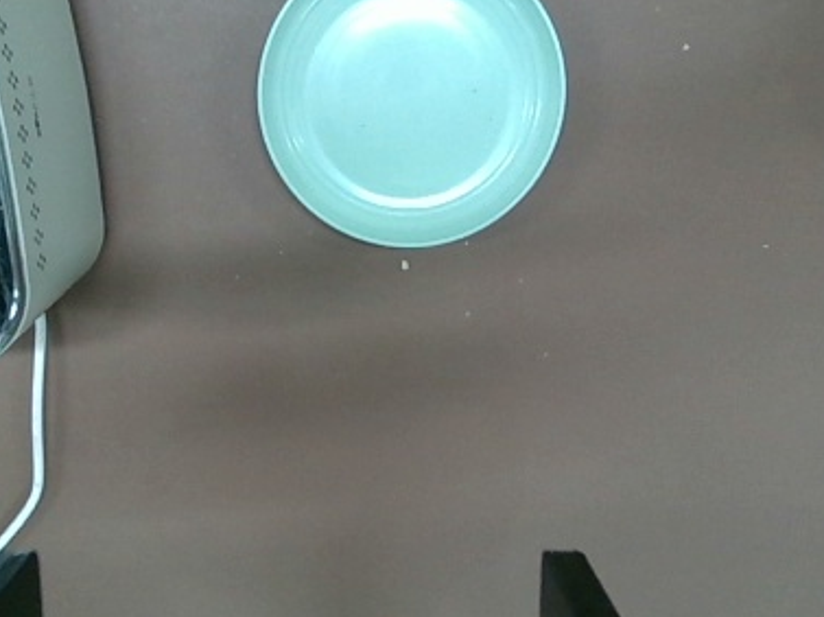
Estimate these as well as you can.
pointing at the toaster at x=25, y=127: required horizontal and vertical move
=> Shift it 153 mm left and 99 mm up.
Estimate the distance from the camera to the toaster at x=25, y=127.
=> It's 425 mm away.
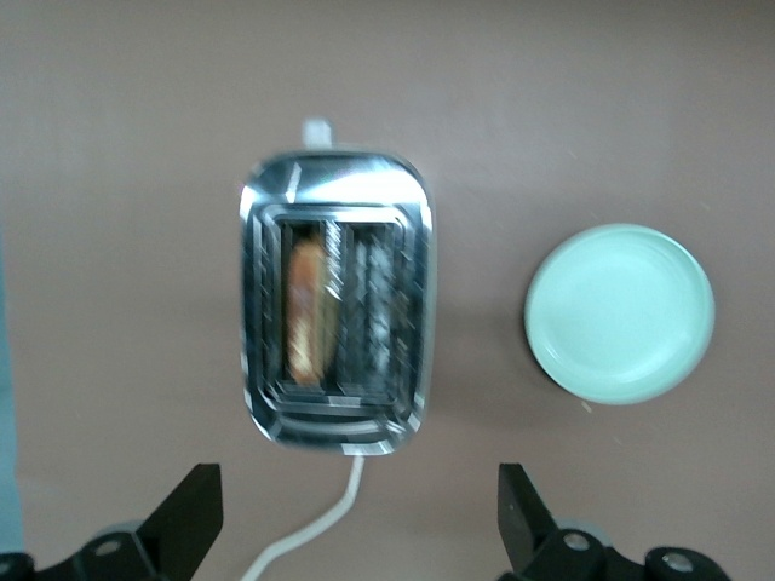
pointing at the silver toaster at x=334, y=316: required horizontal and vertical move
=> Shift it 35 mm left and 27 mm up.
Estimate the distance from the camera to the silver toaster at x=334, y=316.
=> It's 378 mm away.
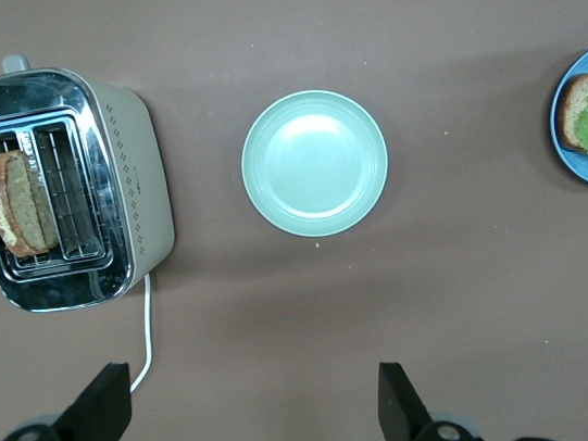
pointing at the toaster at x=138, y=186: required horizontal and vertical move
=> Shift it 157 mm left and 64 mm up.
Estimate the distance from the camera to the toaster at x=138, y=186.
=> It's 485 mm away.
